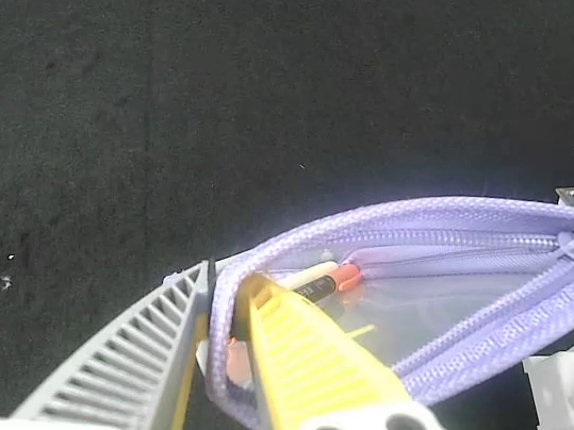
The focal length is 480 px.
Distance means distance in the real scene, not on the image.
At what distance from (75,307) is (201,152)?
125mm

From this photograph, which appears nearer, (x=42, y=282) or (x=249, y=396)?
(x=249, y=396)

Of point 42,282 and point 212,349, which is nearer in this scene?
point 212,349

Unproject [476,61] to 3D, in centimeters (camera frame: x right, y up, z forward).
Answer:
(12.8, 10.4, 33.1)

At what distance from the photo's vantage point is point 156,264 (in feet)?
0.991

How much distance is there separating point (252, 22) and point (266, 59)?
3.2 centimetres

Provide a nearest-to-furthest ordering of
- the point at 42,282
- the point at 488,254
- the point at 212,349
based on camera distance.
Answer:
the point at 212,349
the point at 488,254
the point at 42,282

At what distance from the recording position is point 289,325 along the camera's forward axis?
0.108 meters

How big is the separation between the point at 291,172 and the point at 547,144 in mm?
163

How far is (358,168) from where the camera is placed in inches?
12.40

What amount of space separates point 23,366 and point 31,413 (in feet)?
0.804

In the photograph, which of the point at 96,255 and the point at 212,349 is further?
the point at 96,255

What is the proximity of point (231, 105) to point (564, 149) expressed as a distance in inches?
8.50

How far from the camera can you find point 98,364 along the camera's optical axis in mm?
91

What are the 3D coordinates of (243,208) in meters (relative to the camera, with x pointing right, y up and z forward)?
(-0.028, 0.004, 0.311)

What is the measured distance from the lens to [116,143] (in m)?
0.326

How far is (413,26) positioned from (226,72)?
13.5 cm

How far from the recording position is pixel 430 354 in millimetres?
149

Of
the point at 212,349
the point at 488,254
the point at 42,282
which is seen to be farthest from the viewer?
the point at 42,282

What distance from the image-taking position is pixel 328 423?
0.252ft

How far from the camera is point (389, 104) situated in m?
0.325

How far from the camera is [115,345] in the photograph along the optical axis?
3.85 inches

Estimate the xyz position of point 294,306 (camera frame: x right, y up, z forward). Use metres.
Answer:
(0.002, -0.021, 0.113)
